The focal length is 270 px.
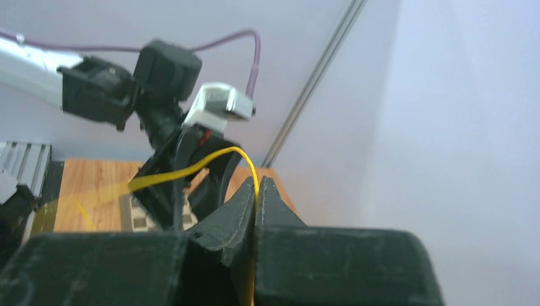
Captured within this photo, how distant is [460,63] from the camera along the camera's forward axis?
58.9cm

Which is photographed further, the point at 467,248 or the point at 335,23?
the point at 335,23

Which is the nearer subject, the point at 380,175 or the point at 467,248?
the point at 467,248

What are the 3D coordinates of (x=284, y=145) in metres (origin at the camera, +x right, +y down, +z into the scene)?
(0.070, -0.025, 1.089)

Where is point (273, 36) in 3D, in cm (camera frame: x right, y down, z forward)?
(1.8, -33.6, 79.9)

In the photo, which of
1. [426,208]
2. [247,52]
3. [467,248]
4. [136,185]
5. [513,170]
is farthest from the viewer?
[247,52]

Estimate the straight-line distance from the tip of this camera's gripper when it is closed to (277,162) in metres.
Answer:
0.972

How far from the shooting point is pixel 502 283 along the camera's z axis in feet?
1.653

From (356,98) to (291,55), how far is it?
9.58 inches

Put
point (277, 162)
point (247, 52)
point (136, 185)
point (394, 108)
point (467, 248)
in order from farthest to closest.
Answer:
point (277, 162) > point (247, 52) > point (394, 108) > point (467, 248) > point (136, 185)

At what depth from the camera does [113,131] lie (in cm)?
80.7

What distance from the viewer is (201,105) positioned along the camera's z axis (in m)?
0.301

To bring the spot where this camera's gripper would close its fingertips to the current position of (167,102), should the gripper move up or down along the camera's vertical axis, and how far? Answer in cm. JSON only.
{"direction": "up", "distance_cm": 7.8}

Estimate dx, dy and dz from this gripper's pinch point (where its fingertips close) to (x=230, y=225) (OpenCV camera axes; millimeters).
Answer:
(-5, 4, -68)

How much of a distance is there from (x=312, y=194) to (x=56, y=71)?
77.9 centimetres

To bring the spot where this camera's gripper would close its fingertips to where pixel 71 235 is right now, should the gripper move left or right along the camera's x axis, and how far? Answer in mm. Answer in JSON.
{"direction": "left", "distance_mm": 19}

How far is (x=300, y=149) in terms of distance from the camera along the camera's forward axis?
3.292ft

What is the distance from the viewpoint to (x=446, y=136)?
60.1 cm

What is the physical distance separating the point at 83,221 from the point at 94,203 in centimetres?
5.7

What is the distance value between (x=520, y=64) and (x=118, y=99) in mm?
685

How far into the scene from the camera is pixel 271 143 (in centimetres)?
110.0

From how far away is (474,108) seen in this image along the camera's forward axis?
561 mm

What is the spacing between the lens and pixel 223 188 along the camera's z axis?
34.1cm

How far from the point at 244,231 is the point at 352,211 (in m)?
0.773

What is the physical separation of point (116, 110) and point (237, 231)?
0.314 m

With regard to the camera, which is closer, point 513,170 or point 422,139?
point 513,170

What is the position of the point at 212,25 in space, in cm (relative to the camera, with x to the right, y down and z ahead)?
(-14.4, -33.1, 71.4)
